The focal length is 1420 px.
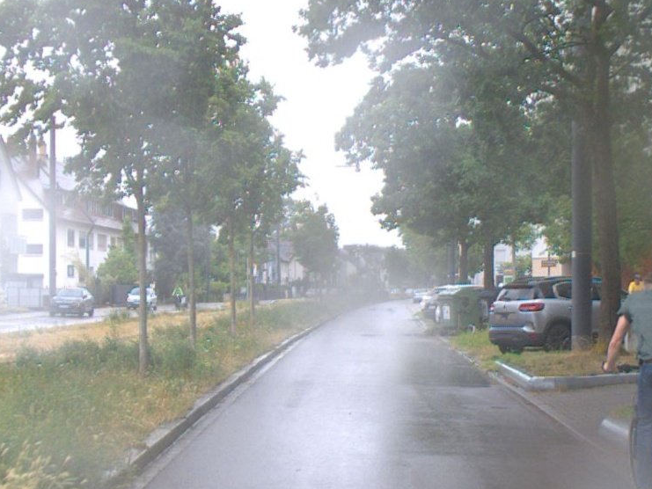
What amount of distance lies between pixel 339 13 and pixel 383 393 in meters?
7.01

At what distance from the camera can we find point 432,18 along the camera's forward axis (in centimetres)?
2318

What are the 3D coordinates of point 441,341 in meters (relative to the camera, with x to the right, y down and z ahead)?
(3.19, 2.56, 39.20)

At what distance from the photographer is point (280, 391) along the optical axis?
2030cm

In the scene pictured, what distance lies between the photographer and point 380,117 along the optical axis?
4570 centimetres

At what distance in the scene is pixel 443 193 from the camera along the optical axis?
161 feet

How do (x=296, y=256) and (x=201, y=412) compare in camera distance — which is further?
(x=296, y=256)

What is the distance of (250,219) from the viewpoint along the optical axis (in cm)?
3357

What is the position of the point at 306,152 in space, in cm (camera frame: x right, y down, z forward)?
(-52, -236, 3831)

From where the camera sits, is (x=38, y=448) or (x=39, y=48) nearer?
(x=38, y=448)

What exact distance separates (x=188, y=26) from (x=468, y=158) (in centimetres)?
2336

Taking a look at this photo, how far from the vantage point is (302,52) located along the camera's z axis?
2522cm

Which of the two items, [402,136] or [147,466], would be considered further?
[402,136]

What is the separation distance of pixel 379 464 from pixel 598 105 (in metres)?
12.8

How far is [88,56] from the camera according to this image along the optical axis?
18194mm

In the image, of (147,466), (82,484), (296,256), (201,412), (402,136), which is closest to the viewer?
(82,484)

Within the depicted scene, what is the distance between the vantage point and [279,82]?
131 ft

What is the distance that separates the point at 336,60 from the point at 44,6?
7677 mm

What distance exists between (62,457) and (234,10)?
10396mm

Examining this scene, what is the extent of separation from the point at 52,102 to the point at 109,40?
5.07ft

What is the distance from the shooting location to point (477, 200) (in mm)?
39128

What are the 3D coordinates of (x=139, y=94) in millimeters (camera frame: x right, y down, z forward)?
(-2367, -1810, 18135)

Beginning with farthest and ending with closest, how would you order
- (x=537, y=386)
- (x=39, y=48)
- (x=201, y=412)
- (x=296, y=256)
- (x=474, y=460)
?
(x=296, y=256)
(x=537, y=386)
(x=39, y=48)
(x=201, y=412)
(x=474, y=460)
